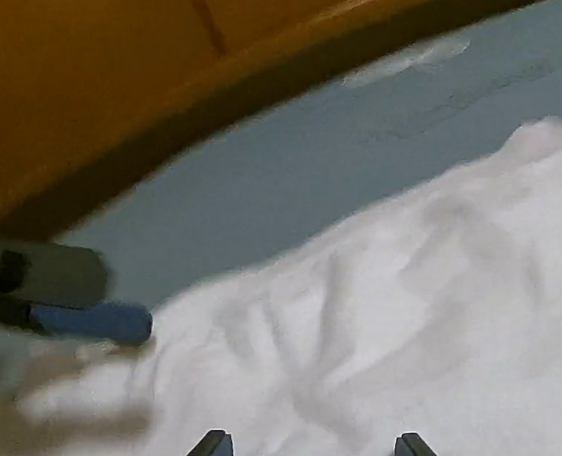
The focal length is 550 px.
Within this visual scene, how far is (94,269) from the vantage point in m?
0.17

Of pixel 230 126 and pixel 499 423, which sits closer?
pixel 499 423

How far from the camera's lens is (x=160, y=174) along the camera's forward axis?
0.52 metres

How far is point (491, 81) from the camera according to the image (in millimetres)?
395

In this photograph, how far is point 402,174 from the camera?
33.4 centimetres

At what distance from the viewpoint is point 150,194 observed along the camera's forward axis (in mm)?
491

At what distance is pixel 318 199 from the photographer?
1.150 feet

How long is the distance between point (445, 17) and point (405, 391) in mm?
430

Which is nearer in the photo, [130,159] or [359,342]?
[359,342]

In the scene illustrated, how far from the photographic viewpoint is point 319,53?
49.4 cm

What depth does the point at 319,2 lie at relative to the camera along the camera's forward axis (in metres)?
0.48

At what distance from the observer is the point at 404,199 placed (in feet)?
0.95

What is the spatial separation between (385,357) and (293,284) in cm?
7.3

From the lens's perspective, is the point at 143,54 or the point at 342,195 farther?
the point at 143,54

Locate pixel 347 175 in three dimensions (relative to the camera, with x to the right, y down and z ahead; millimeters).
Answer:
(43, -35, 360)

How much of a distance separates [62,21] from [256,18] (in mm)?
176

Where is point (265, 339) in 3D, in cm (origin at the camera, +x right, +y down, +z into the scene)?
(-0.7, 4.9, 24.0)

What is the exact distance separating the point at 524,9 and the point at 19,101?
50.4 cm

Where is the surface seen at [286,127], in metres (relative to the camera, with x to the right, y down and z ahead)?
(0.004, -0.087, 0.474)

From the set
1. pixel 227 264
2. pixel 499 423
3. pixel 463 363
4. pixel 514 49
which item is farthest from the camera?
pixel 514 49

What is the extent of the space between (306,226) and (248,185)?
9.7 cm

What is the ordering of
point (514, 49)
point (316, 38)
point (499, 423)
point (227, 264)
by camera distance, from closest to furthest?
point (499, 423)
point (227, 264)
point (514, 49)
point (316, 38)

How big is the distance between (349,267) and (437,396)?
87mm
